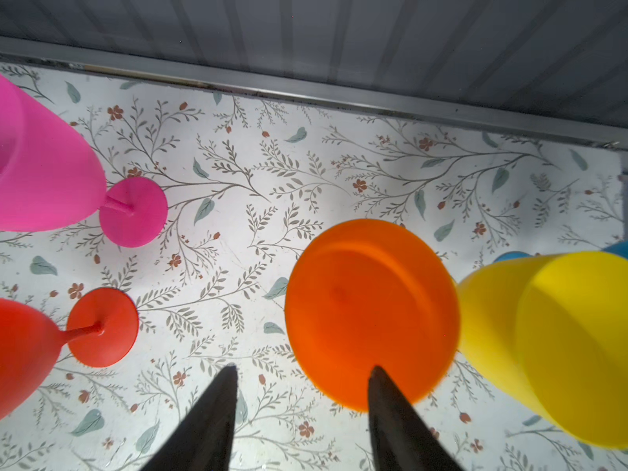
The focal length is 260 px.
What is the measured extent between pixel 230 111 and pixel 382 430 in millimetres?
321

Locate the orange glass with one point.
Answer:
(368, 310)

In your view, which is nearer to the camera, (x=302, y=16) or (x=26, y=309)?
(x=26, y=309)

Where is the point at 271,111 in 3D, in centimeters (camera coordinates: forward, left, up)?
(31.1, 5.1, 13.9)

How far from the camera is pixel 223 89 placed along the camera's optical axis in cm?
32.9

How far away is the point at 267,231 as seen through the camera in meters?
0.295

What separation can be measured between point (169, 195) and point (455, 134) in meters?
0.342

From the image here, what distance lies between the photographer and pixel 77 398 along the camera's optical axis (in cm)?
26.3

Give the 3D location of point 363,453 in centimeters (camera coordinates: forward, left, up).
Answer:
(27.3, -4.9, -20.6)

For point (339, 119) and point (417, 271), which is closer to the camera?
point (417, 271)

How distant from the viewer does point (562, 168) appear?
323 millimetres

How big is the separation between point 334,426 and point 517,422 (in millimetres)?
190

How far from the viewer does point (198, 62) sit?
13.21 inches

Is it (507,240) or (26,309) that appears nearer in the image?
(26,309)

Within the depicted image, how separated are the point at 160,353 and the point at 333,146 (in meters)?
0.284

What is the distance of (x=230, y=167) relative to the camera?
301mm

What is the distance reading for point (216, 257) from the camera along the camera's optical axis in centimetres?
28.8

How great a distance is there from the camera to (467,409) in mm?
284
